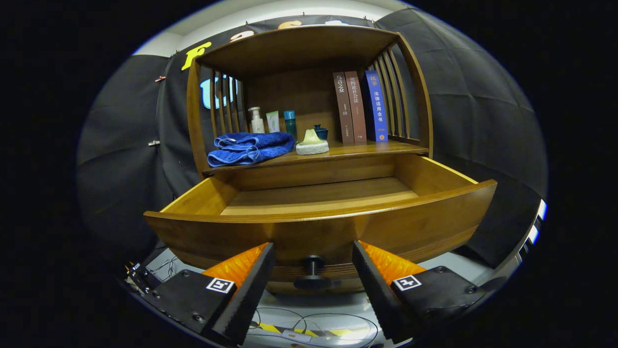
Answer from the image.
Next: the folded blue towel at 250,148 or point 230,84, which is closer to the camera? The folded blue towel at 250,148.
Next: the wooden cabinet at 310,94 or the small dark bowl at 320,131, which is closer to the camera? The small dark bowl.
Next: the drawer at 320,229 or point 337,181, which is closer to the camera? The drawer at 320,229.
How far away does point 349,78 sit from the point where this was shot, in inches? 16.0 in.
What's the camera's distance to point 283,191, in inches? 17.4 in.
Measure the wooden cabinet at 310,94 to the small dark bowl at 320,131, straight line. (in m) 0.227 m.
